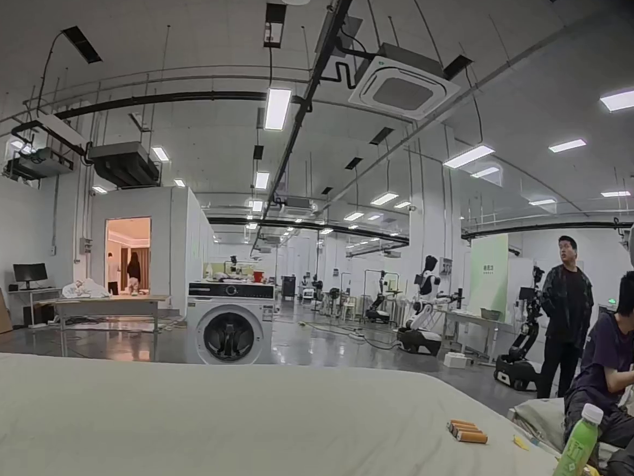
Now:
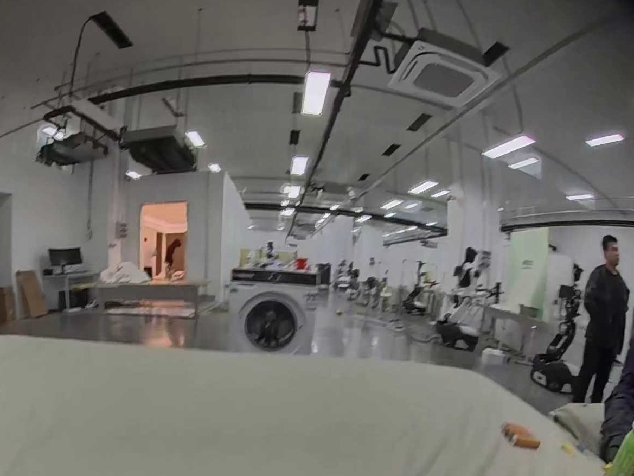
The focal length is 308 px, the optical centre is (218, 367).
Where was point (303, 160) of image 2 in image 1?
[266, 175]
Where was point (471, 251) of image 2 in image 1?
[431, 259]
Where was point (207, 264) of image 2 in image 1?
[171, 278]
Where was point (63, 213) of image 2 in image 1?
[28, 228]
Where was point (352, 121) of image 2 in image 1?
[314, 136]
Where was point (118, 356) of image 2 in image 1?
[73, 369]
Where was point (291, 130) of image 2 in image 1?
[255, 145]
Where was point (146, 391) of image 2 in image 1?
[94, 401]
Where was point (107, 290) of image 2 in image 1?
[69, 306]
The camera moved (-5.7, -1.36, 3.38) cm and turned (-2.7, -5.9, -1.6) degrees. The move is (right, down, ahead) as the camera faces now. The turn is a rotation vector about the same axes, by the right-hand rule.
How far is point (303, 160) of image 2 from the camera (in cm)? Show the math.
In image 1: (266, 175)
Lens distortion: too large to triangulate
Depth by eye ~ 605.8 cm
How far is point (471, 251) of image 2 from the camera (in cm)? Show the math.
In image 1: (431, 259)
Lens distortion: too large to triangulate
Depth by eye ~ 340.0 cm
